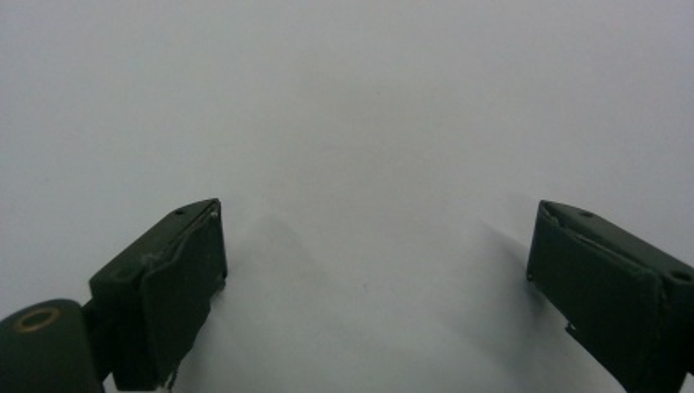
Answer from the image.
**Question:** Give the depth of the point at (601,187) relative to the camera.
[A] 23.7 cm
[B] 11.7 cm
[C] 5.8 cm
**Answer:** [B]

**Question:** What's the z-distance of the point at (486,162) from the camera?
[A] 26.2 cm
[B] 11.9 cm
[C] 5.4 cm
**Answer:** [B]

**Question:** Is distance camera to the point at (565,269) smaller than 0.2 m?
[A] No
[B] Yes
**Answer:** [B]

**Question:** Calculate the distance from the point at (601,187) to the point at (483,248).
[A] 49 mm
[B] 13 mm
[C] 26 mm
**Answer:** [A]

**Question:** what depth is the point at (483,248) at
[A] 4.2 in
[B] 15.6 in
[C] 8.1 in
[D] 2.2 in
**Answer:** [A]

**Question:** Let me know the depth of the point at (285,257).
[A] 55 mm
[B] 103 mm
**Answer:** [B]

